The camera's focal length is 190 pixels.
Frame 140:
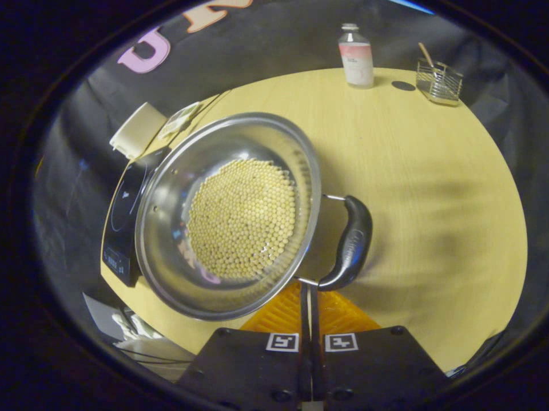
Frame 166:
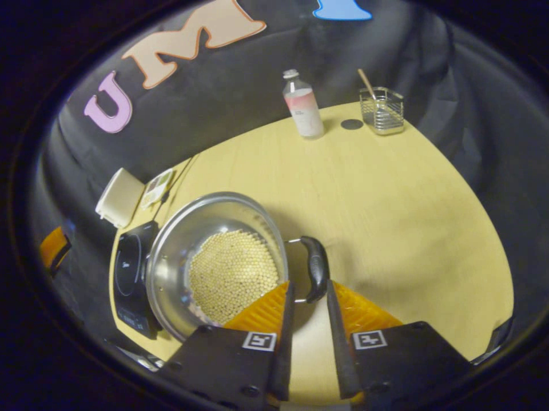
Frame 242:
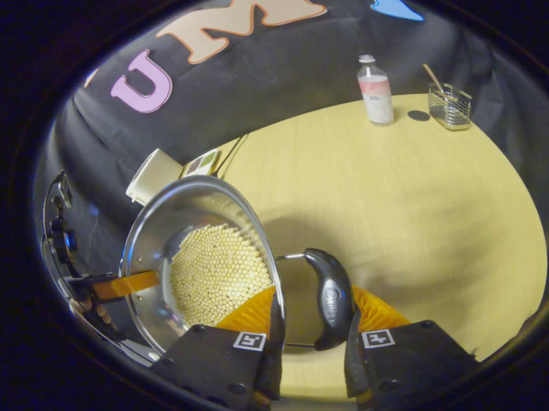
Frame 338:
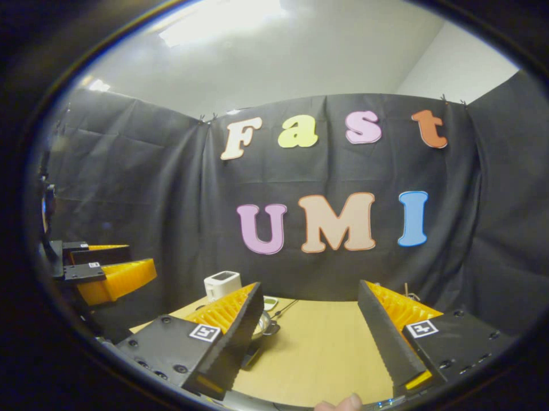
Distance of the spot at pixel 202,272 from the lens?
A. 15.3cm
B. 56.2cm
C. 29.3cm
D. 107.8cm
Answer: D. 107.8cm
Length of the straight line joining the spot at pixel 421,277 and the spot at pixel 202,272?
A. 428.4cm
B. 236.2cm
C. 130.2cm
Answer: C. 130.2cm
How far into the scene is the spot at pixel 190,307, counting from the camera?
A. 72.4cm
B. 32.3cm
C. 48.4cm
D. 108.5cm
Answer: A. 72.4cm
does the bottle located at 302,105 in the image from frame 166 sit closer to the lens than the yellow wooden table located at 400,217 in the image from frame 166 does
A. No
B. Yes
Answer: A. No
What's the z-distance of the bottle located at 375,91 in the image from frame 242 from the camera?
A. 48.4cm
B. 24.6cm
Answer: B. 24.6cm
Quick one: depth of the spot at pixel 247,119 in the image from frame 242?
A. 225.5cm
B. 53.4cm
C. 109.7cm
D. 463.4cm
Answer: B. 53.4cm
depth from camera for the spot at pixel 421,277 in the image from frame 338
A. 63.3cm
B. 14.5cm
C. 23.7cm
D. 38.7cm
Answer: A. 63.3cm
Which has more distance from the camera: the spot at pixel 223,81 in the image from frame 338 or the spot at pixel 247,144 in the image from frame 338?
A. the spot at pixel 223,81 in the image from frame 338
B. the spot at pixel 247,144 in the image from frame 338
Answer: A. the spot at pixel 223,81 in the image from frame 338
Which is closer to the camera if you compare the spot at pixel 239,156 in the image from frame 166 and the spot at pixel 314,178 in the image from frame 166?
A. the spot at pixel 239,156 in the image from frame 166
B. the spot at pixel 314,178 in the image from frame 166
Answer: B. the spot at pixel 314,178 in the image from frame 166
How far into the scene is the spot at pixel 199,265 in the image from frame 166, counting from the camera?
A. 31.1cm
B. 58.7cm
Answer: A. 31.1cm
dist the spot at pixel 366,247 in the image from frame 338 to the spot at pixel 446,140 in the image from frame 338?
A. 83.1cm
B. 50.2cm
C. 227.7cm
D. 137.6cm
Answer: A. 83.1cm
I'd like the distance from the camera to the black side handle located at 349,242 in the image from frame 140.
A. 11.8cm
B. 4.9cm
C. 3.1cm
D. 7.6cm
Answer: A. 11.8cm
